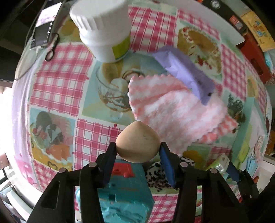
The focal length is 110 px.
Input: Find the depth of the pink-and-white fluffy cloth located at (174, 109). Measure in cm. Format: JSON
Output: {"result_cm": 14}
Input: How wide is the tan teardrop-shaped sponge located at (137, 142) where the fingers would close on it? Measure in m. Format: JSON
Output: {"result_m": 0.05}
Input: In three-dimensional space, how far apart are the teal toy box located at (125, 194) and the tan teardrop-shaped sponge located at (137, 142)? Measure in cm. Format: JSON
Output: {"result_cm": 5}
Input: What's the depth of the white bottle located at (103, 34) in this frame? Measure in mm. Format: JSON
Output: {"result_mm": 69}
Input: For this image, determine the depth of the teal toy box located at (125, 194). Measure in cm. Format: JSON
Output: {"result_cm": 8}
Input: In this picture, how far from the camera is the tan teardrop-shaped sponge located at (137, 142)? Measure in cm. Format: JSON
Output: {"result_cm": 10}
